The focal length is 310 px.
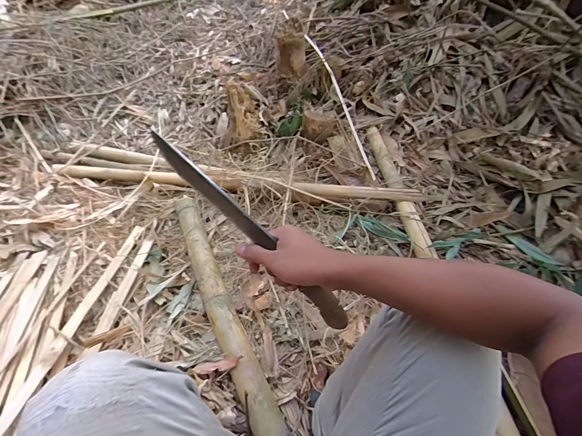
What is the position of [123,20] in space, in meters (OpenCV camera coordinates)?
(-1.089, -1.287, 1.985)

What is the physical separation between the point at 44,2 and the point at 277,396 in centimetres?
244.6

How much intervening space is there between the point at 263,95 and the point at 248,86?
0.104 m

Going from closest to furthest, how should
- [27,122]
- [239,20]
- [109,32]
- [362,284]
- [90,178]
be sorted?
[362,284] < [90,178] < [27,122] < [109,32] < [239,20]

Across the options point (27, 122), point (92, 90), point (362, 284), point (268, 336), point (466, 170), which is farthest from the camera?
point (92, 90)

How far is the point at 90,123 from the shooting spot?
1309mm

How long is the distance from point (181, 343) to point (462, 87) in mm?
1273

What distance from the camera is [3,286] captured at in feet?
2.597

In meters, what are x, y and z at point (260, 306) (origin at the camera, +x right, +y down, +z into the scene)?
(-0.080, 0.233, 0.803)

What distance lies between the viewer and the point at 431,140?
1074 mm

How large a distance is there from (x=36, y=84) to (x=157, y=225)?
917mm

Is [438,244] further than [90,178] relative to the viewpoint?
No

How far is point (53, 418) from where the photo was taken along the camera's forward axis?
0.251 meters

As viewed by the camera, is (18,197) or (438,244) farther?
(18,197)

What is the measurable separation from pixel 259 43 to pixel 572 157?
1621 millimetres

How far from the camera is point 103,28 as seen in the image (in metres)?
1.794

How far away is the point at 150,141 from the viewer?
1.330 m

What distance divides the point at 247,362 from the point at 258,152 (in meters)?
0.727

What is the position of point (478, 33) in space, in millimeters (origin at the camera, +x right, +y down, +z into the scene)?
(747, -733, 1215)

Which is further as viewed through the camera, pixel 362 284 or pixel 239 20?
pixel 239 20

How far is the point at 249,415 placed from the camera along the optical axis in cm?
58.4

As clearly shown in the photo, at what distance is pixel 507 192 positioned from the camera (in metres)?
0.918

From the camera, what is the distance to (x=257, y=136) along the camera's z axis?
116.3 centimetres
